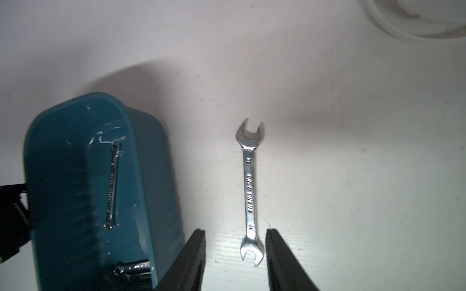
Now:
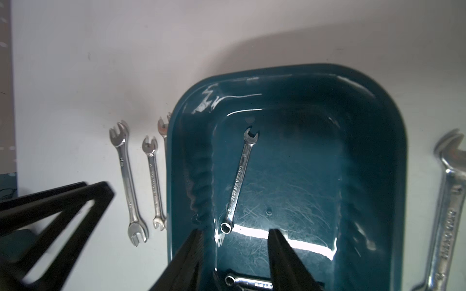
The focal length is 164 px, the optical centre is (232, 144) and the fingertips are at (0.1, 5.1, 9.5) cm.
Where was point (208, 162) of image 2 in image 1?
[85, 175]
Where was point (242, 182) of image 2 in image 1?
[115, 186]
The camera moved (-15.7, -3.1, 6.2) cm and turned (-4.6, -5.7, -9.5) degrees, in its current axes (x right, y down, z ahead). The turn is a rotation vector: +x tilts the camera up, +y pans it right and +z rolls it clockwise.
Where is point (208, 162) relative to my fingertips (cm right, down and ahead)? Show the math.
Same point in image 1: (85, 175)
Lens distortion: small
Corrected for the turn = (85, 175) rotated by (4.6, 5.7, 9.5) degrees = (111, 138)
Shift in x = 111 − 208 = -97 px
Pixels from centre = 111 − 232 = -121 px
Depth = (focal length × move right − pixels from centre × move ahead) / shift = (164 × (-15.7) − (-121) × 6.2) / (-97) = (-2574.8 − (-750.2)) / (-97) = -1824.6 / (-97) = 18.8 cm
Right of the camera ≈ -2.7 cm
Down from the camera ≈ 1.9 cm
From the fingertips = (right, down, depth) − fingertips = (-2.7, 1.9, 18.8) − (0.1, 5.1, 9.5) = (-2.8, -3.2, 9.3) cm
Between the fingers? no
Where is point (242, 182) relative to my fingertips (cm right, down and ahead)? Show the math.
Same point in image 1: (115, 186)
Lens distortion: small
Corrected for the turn = (115, 186) rotated by (4.6, 5.7, 9.5) degrees = (135, 153)
Shift in x = 135 − 242 = -107 px
Pixels from centre = 135 − 232 = -97 px
Depth = (focal length × move right − pixels from centre × move ahead) / shift = (164 × (-15.7) − (-97) × 6.2) / (-107) = (-2574.8 − (-601.4)) / (-107) = -1973.4 / (-107) = 18.4 cm
Right of the camera ≈ 1.2 cm
Down from the camera ≈ 4.0 cm
From the fingertips = (right, down, depth) − fingertips = (1.2, 4.0, 18.4) − (0.1, 5.1, 9.5) = (1.1, -1.1, 8.9) cm
Between the fingers? no
